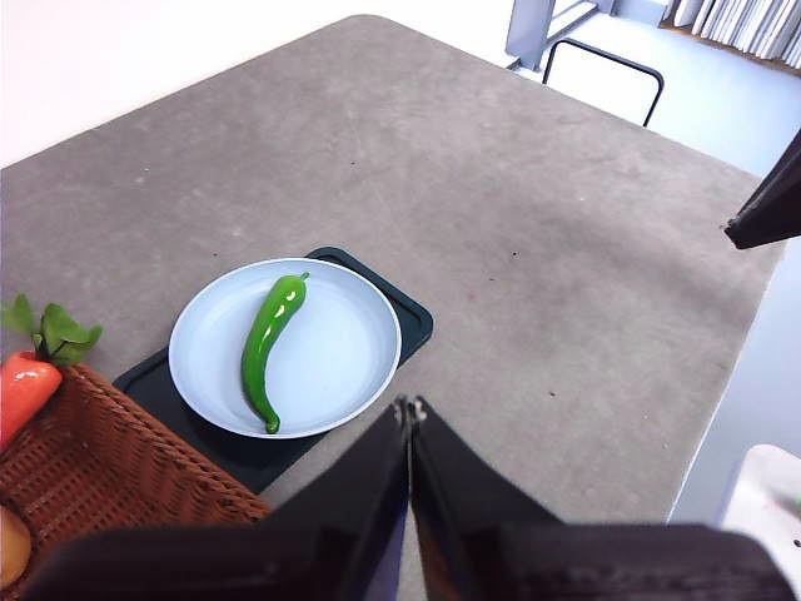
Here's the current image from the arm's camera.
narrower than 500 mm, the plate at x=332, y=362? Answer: yep
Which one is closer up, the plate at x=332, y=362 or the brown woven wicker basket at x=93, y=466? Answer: the brown woven wicker basket
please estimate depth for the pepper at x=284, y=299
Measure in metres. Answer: about 0.550 m
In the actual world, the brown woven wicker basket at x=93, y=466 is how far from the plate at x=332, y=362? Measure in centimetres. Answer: about 20.4 cm
